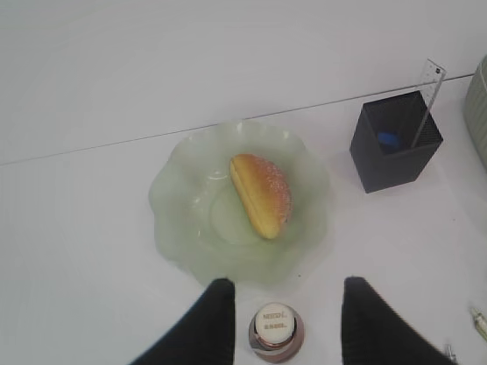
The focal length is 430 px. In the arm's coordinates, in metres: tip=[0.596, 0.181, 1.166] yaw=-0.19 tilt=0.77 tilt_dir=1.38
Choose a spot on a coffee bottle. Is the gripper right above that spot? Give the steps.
Coffee bottle: at (276, 328)
Where the gripper would land: (281, 359)
Error right in the picture ≈ -0.005 m
Error up in the picture ≈ 0.020 m
Picture right, in the arm's axes = (cos(yaw), sin(yaw)) = (cos(-0.19), sin(-0.19)) = (0.982, -0.189)
Picture up, in the arm's axes = (-sin(yaw), cos(yaw)) = (0.189, 0.982)
Move = error right * picture right + error up * picture up = -0.005 * (0.982, -0.189) + 0.020 * (0.189, 0.982) = (-0.001, 0.021) m
Target = tip + move = (0.596, 0.181) + (-0.001, 0.021) = (0.595, 0.202) m
Distance to move = sqrt((-0.001)^2 + 0.021^2) = 0.021 m
Lined up (within 0.02 m)? 0.021 >= 0.02, so no
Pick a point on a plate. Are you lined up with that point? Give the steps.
Plate: at (176, 211)
Where the gripper would land: (281, 359)
Error right in the picture ≈ -0.130 m
Error up in the picture ≈ 0.169 m
Picture right, in the arm's axes = (cos(yaw), sin(yaw)) = (cos(-0.19), sin(-0.19)) = (0.982, -0.189)
Picture up, in the arm's axes = (-sin(yaw), cos(yaw)) = (0.189, 0.982)
Move = error right * picture right + error up * picture up = -0.130 * (0.982, -0.189) + 0.169 * (0.189, 0.982) = (-0.096, 0.191) m
Target = tip + move = (0.596, 0.181) + (-0.096, 0.191) = (0.500, 0.372) m
Distance to move = sqrt((-0.096)^2 + 0.191^2) = 0.214 m
Lined up (within 0.02 m)? 0.214 >= 0.02, so no
